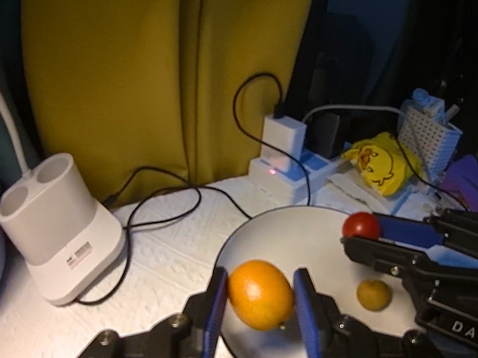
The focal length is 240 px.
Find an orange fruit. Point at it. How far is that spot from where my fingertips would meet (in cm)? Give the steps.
Where the fingertips would meet: pixel (259, 278), depth ~ 13.1 cm
Orange fruit: pixel (259, 292), depth ~ 10.6 cm
Ahead = object depth - fingertip depth = 10.6 - 13.1 = -2.5 cm
Right of the fingertips ~ 0.0 cm
Down from the fingertips ~ 0.0 cm
Total distance = sqrt(ahead**2 + right**2 + down**2) = sqrt((-2.5)**2 + 0.0**2 + 0.0**2) = 2.5 cm
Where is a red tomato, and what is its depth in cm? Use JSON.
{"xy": [358, 225], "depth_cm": 15.1}
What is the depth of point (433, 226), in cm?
13.6
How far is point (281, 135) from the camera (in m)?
0.258
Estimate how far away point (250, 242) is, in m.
0.200
